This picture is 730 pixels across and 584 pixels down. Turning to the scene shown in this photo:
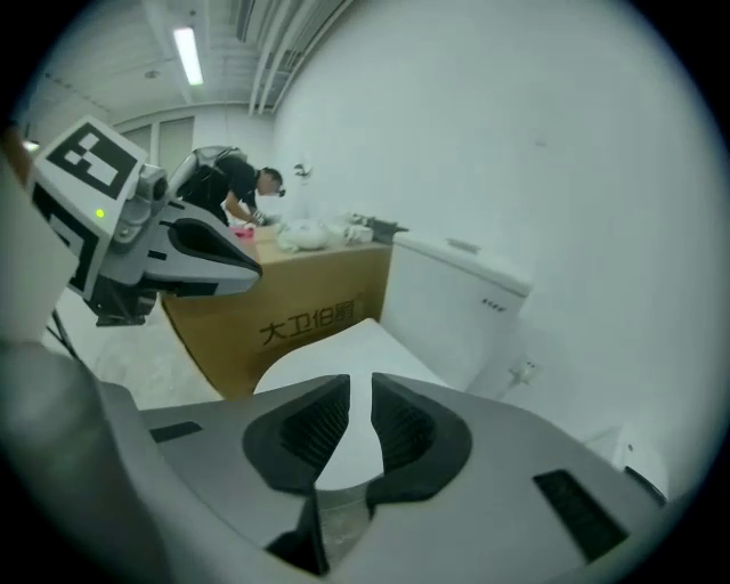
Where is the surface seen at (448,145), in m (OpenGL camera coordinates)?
(0.290, 0.492, -0.451)

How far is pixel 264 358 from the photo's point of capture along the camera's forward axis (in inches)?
19.22

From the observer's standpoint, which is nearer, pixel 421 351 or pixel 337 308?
pixel 421 351

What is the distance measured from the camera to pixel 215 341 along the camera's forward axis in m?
0.375

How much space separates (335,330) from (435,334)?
353 millimetres

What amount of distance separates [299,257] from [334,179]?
2.807 ft

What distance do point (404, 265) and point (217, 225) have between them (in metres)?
0.424

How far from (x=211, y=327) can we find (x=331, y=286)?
36.0 centimetres

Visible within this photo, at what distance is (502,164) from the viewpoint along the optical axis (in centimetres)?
34.9

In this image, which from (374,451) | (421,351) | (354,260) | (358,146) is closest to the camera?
(374,451)

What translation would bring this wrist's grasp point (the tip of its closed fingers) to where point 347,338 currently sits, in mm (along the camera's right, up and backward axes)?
(-42, -93, -406)

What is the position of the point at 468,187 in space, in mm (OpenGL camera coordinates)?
(332, 326, -453)

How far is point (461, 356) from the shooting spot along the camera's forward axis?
37.0 cm

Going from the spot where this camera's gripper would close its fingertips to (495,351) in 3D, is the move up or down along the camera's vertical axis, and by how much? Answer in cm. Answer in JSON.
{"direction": "down", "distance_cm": 8.0}

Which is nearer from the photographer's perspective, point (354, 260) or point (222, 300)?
point (222, 300)

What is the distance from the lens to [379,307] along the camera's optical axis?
0.724 meters

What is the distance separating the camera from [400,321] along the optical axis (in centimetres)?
51.2

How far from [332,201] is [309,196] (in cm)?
42.3

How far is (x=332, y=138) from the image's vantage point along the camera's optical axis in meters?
0.948

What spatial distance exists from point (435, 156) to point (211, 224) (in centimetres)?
68.9

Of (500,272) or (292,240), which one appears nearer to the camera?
(500,272)

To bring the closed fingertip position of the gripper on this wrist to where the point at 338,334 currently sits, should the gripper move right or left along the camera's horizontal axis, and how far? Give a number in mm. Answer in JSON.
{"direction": "left", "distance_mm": 71}

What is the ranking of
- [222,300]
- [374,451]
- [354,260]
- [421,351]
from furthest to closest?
[354,260], [421,351], [222,300], [374,451]

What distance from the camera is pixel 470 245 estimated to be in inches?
14.93

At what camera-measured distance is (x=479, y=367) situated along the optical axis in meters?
0.336

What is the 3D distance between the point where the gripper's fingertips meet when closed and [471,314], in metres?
0.341

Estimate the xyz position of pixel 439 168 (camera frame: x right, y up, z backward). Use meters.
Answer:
(0.268, 0.429, -0.506)
